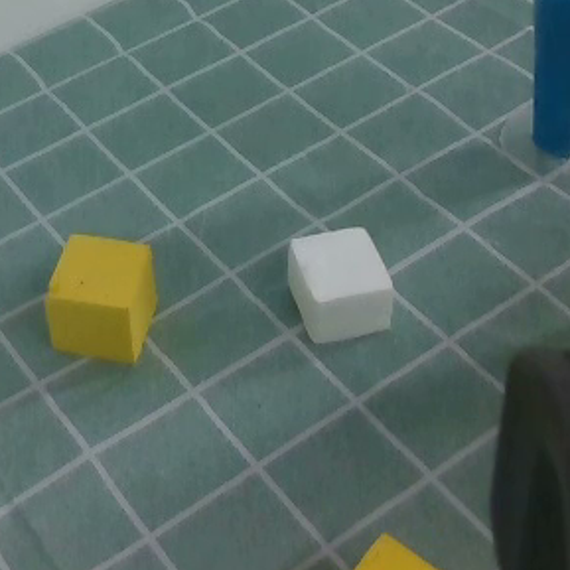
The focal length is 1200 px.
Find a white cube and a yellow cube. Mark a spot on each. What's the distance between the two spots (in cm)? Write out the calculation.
White cube: at (340, 281), depth ≈ 47.8 cm
Yellow cube: at (99, 304), depth ≈ 47.5 cm
Gap in the image plane ≈ 9.6 cm
Depth gap = 47.8 - 47.5 = 0.3 cm
Distance = √(gap in the image plane² + depth gap²) = √(9.6² + 0.3²) = 9.6 cm
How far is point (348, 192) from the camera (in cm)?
56.4
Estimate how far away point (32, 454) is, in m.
0.47
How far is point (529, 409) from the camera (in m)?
0.11
